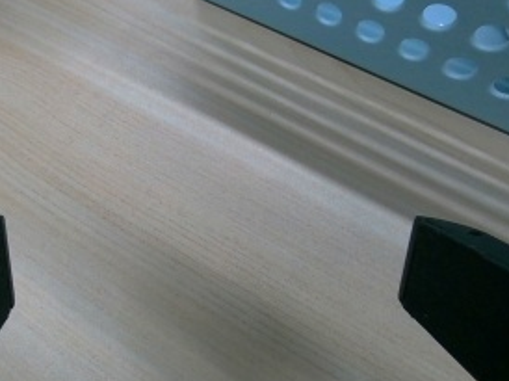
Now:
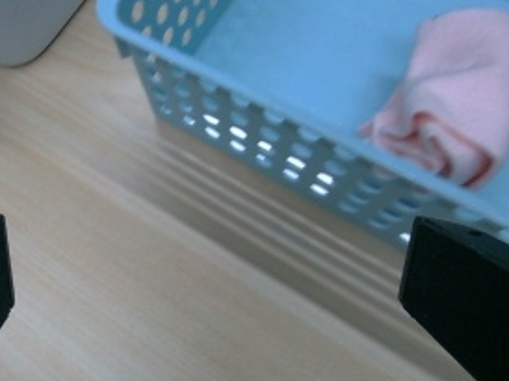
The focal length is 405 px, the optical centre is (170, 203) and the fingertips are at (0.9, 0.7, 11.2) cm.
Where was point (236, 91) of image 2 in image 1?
out of view
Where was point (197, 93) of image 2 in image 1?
out of view
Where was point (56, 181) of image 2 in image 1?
[61, 88]
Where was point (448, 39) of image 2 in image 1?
out of view
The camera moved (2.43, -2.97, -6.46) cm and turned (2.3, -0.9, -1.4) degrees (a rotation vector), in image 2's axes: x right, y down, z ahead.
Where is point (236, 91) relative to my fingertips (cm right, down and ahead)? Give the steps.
Same point in image 1: out of view, so can't triangulate
Estimated depth: about 15.0 cm
Right of the camera = (x - centre x) * depth / focal length = (236 - 170) * 15.0 / 405 = 2.4 cm
Down from the camera = (y - centre y) * depth / focal length = (91 - 203) * 15.0 / 405 = -4.1 cm
From the fingertips = (right, down, depth) - fingertips = (2.4, -4.1, 15.0) - (0.9, 0.7, 11.2) = (1.5, -4.8, 3.8) cm
Would closing now pinch that exact spot? no
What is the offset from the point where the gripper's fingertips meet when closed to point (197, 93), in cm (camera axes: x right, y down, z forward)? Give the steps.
Same point in image 1: out of view, so can't triangulate
Estimated depth: about 17.7 cm
Right of the camera = (x - centre x) * depth / focal length = (197 - 170) * 17.7 / 405 = 1.2 cm
Down from the camera = (y - centre y) * depth / focal length = (93 - 203) * 17.7 / 405 = -4.8 cm
From the fingertips = (right, down, depth) - fingertips = (1.2, -4.8, 17.7) - (0.9, 0.7, 11.2) = (0.3, -5.5, 6.5) cm
Would closing now pinch that exact spot? no
